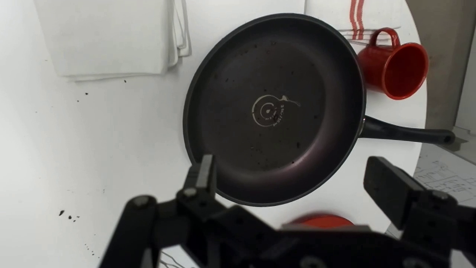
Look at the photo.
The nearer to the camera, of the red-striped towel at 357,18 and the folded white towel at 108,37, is the folded white towel.
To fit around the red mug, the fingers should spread 11.1 centimetres.
